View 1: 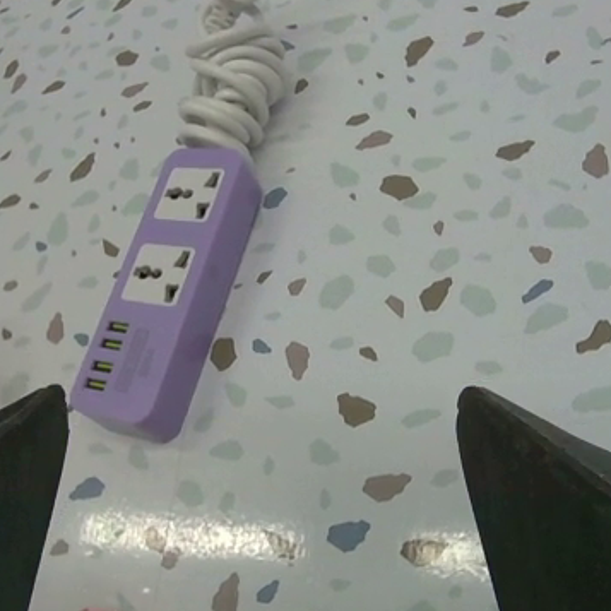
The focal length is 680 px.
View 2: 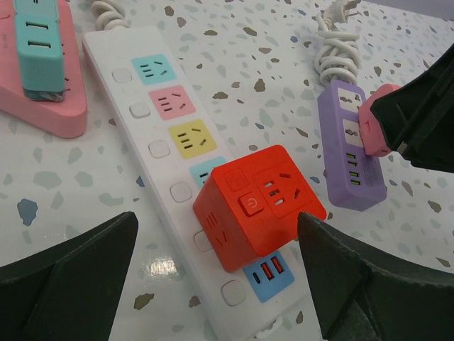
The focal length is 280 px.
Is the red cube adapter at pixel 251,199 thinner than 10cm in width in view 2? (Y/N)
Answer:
Y
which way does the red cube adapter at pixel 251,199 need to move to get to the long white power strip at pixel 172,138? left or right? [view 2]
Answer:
left
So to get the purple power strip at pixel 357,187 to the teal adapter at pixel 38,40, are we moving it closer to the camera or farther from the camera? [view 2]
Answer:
closer
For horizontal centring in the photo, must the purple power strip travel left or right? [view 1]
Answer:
right
